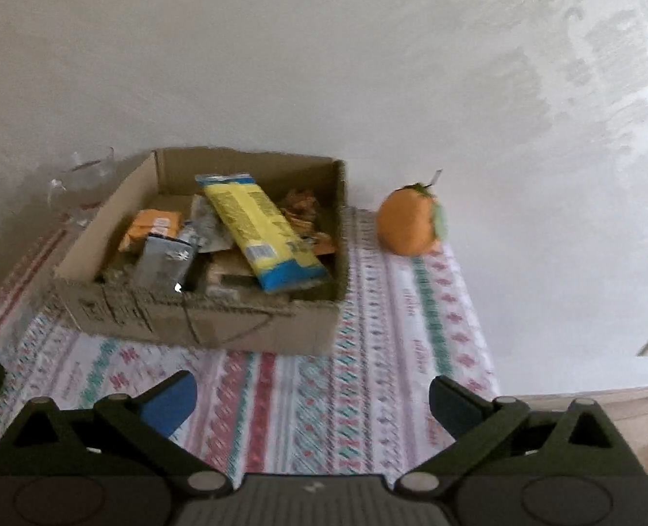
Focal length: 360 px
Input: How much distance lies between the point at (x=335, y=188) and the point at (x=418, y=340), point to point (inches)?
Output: 8.6 in
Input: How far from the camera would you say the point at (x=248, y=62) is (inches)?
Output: 14.8 in
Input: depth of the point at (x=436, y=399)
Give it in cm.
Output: 12.1 cm
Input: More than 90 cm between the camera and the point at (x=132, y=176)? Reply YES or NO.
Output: NO
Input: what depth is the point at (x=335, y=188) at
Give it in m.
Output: 0.455 m
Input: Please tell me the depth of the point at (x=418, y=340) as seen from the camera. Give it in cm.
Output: 33.9 cm
